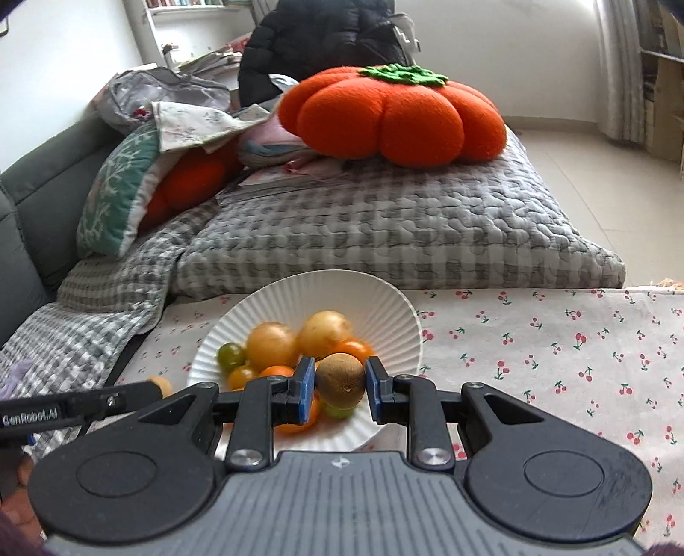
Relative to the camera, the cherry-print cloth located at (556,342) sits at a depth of 23.7 centimeters.
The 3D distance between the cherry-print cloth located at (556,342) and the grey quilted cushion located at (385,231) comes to 21.0 centimeters.
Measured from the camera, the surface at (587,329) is 23.1 centimeters away.
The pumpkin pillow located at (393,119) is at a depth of 35.0 centimeters.
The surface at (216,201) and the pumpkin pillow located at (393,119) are 40.0 centimeters apart.
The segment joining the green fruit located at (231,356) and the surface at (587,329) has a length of 33.3 centimeters.
